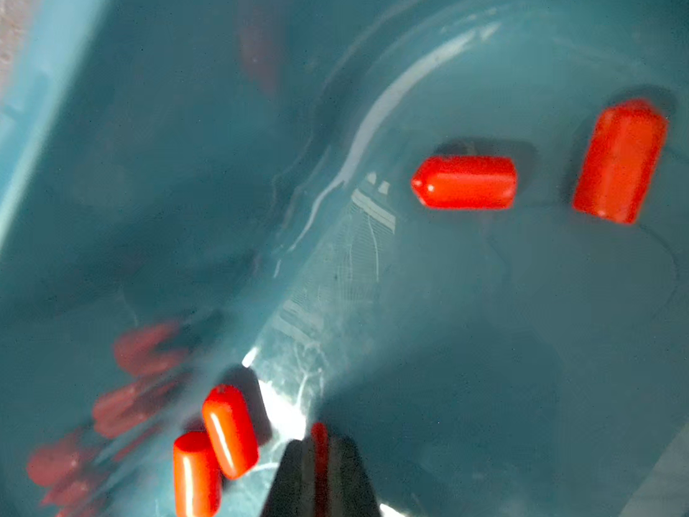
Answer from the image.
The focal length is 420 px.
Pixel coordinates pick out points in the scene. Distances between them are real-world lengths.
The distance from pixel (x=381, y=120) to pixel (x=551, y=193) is 3.5 centimeters.
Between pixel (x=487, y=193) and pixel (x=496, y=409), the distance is 4.2 centimeters.
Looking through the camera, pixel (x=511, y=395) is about 9.1 centimeters away.
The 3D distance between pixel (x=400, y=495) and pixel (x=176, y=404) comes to 5.5 centimeters.
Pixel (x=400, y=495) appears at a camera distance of 9.8 centimeters.
